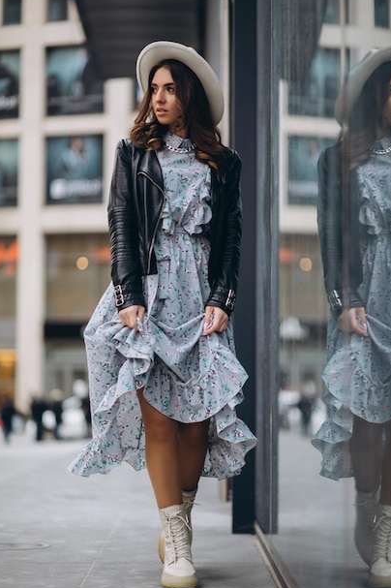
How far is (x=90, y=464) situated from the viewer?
3489mm

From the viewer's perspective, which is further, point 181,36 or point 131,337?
point 181,36

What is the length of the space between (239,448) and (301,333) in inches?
22.2

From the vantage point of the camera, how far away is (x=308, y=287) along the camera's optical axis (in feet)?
9.32

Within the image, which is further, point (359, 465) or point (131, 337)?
point (131, 337)

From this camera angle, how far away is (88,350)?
11.4 feet

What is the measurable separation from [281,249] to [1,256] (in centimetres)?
3912

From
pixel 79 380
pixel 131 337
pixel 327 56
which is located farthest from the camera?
pixel 79 380

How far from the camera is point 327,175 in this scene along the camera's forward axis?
235 cm

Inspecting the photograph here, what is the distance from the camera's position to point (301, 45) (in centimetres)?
306

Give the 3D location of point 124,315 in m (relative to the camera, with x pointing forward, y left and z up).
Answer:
(3.40, 0.23, -0.07)

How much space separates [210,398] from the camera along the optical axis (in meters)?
3.38

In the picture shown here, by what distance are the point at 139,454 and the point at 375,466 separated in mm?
1723

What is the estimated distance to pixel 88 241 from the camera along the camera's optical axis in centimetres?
4156

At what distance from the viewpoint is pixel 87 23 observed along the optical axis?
479 inches

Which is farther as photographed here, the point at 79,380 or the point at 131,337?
the point at 79,380

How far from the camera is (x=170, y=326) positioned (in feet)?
11.3

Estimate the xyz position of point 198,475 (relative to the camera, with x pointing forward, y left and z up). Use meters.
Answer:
(3.59, -0.01, -0.62)

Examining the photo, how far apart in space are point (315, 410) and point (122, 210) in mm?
1246

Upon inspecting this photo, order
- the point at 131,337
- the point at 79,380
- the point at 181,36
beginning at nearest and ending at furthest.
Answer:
the point at 131,337 < the point at 181,36 < the point at 79,380

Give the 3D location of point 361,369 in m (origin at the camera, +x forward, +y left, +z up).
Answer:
(2.08, -0.33, -0.15)

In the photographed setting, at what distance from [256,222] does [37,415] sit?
74.5ft

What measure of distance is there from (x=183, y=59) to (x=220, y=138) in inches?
13.1
